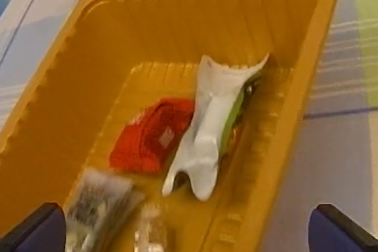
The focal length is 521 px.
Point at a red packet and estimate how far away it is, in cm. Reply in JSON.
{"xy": [154, 140], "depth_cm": 34.5}
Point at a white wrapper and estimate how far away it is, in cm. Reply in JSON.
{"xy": [210, 130], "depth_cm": 32.7}
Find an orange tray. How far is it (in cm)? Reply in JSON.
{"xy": [258, 185], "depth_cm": 24.1}
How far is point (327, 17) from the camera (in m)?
0.286
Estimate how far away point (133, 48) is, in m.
0.423
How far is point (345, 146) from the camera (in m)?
0.307
